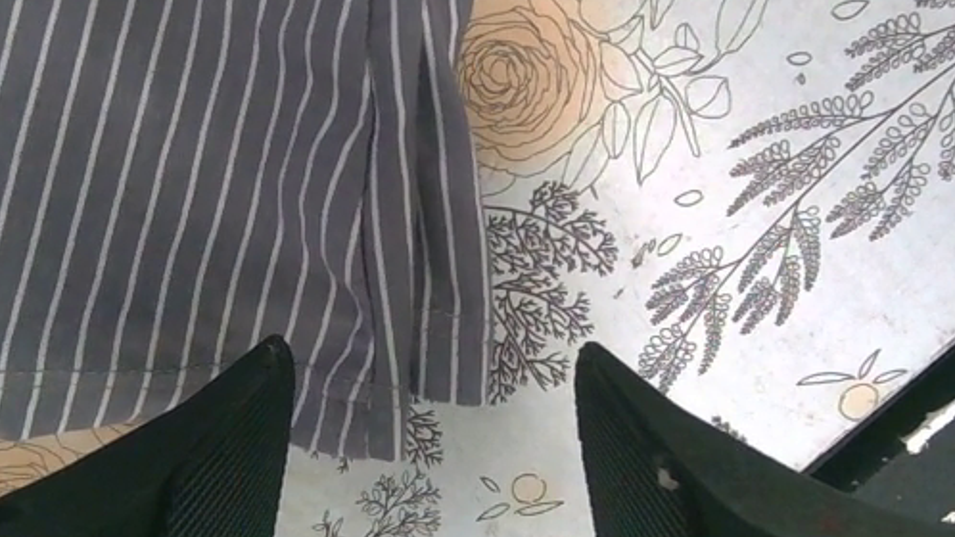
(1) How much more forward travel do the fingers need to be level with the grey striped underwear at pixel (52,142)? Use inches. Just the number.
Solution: 1.6
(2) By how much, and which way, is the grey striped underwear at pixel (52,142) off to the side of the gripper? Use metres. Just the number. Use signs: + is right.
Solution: -0.077
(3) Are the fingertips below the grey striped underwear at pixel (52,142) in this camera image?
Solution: yes
